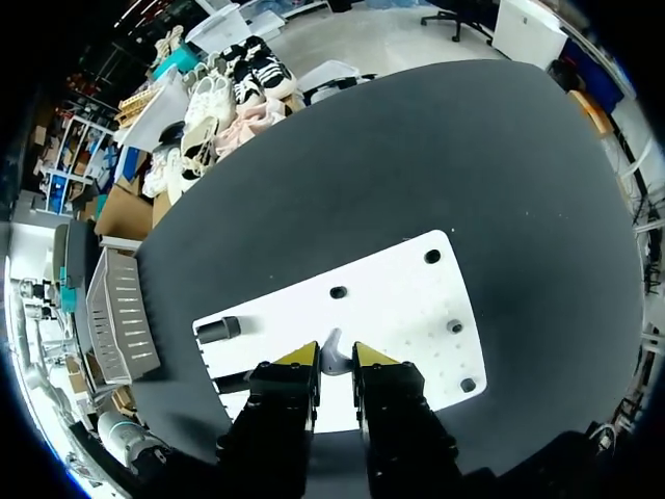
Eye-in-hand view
1. Estimate the camera's range to the board at pixel (405, 301). Give it in inches. No need to be exact. Answer in a sentence.
The depth is 7in.
2. Tell me: the dark stub at pixel (219, 331) or point (430, 338), which is nearer the camera? Answer in a sentence.
Point (430, 338) is the nearer one.
3. Straight-line distance, point (516, 197) to the dark stub at pixel (219, 331) in inches? No need to be exact. Answer in a sentence.
I get 13in.
4. Which one is farther, camera-wise: point (203, 155) or point (516, 197)? Answer in a sentence.
My answer is point (203, 155).
5. For this image, determine the depth of point (302, 139). Give it in inches. No need to be exact. Tell me briefly.
Estimated at 8in.
6. Point (189, 177) — depth in inches? No need to be exact. Answer in a sentence.
The camera is 20in from point (189, 177).
7. Is point (181, 320) at a shallower depth than point (313, 187)?
no
